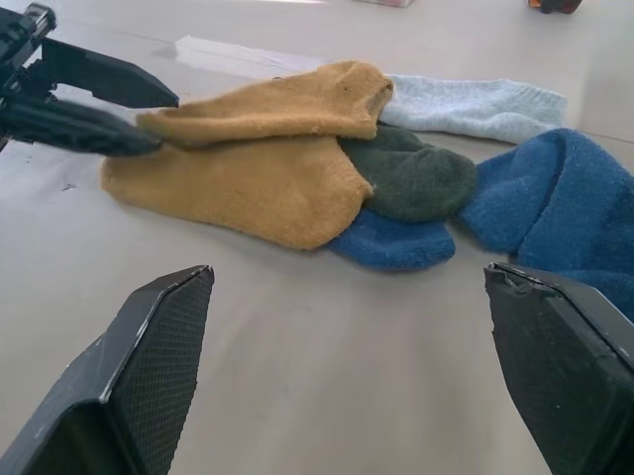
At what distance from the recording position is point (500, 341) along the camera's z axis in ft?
0.29

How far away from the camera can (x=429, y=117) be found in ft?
0.92

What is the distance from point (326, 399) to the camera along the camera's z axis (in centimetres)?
15.8

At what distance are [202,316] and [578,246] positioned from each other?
0.17 metres

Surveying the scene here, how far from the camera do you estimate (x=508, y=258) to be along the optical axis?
0.20 metres

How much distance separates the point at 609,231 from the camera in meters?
0.17

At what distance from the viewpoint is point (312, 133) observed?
23.9 centimetres

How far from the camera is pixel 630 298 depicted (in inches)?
6.09

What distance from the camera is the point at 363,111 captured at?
0.25 metres

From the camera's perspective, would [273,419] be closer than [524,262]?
Yes

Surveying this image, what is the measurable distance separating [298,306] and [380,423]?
64 mm

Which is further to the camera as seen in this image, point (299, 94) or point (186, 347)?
point (299, 94)

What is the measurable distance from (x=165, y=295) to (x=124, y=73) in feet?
0.72

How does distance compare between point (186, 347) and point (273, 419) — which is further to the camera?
point (273, 419)

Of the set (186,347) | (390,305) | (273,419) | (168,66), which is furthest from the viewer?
(168,66)

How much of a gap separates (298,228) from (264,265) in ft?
0.09

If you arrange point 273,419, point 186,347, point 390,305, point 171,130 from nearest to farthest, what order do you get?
point 186,347 → point 273,419 → point 390,305 → point 171,130

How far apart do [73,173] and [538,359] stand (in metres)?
0.28

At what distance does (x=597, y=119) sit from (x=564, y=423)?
0.32 metres

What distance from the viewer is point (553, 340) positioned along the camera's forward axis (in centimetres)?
6.9

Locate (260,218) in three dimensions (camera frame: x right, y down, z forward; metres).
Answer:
(-0.028, -0.011, 0.213)

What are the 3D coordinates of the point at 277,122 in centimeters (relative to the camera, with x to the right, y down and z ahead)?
(-2.1, -7.1, 23.6)

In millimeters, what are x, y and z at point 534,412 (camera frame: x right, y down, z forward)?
(43, 33, 74)
